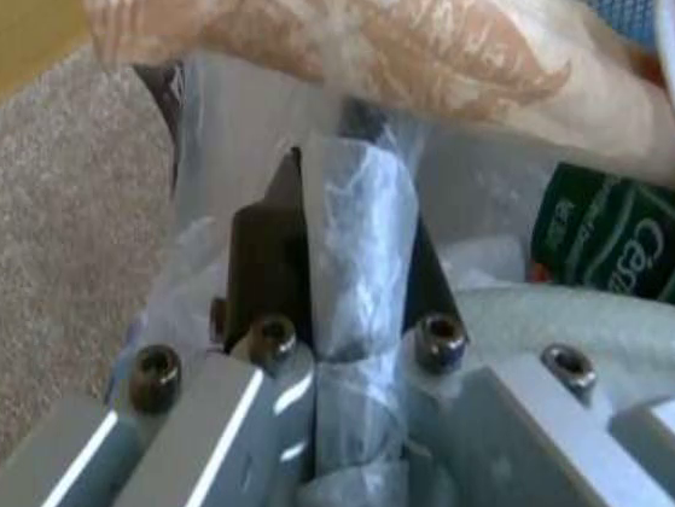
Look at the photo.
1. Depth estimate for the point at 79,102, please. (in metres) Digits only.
0.338
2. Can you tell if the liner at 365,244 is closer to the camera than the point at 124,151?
yep
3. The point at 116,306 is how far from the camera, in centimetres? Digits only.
31.3
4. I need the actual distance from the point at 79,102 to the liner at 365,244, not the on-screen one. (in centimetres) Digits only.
29.5
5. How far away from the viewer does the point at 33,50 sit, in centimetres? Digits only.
31.2
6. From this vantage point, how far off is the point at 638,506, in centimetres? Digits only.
7.2
